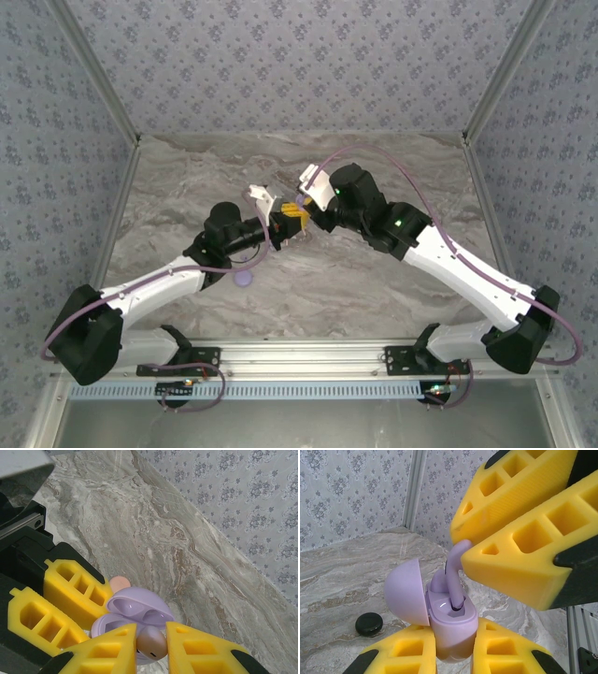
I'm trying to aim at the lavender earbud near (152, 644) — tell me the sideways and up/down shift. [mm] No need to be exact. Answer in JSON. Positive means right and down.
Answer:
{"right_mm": 0, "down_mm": 1}
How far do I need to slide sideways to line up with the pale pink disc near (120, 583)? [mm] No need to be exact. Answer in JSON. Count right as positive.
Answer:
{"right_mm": -63}
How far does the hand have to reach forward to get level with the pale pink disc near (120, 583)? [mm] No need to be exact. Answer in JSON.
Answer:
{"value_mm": 266}
